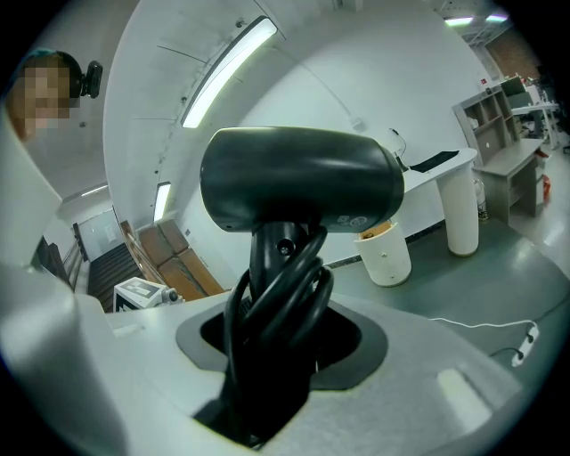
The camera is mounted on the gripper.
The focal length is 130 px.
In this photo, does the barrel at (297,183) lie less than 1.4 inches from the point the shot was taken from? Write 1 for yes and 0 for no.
0
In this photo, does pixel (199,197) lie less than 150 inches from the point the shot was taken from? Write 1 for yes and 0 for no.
1
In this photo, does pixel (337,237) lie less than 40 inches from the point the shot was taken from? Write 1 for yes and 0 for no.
0
